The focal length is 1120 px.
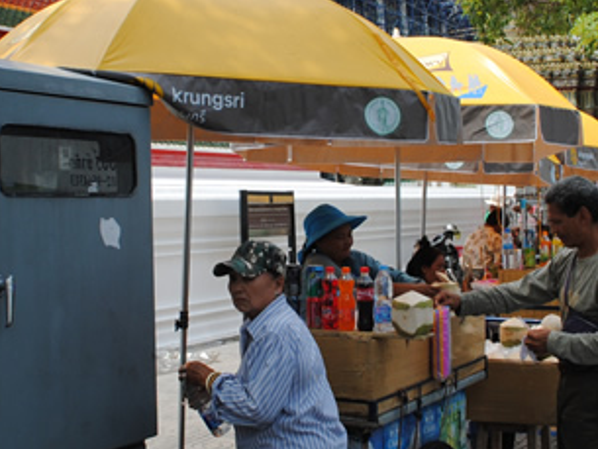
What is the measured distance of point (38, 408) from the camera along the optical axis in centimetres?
370

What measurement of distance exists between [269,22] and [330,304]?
1199 millimetres

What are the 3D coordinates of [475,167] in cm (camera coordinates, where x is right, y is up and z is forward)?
(187, 61, 1195)

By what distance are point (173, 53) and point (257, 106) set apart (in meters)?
0.38

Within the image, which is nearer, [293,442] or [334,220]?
[293,442]

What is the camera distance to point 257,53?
442cm

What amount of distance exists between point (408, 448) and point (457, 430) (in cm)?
67

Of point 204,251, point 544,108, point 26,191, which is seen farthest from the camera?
point 204,251

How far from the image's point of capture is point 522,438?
835 cm

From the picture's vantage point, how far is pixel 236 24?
14.8 feet

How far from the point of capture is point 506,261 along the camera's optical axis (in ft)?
36.0

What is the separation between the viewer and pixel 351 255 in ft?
17.5

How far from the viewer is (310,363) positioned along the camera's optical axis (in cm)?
380

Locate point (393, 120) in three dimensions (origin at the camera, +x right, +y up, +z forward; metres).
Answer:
(0.39, 0.43, 4.67)

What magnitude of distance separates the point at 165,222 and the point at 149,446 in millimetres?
4833

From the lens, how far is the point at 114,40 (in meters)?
4.23

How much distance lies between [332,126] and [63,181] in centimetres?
112

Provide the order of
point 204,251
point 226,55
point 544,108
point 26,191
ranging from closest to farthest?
point 26,191
point 226,55
point 544,108
point 204,251

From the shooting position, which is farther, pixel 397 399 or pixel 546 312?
pixel 546 312

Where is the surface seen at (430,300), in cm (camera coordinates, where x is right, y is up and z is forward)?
(54, -31, 466)

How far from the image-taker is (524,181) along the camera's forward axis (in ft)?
45.1

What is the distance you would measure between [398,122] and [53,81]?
62.2 inches
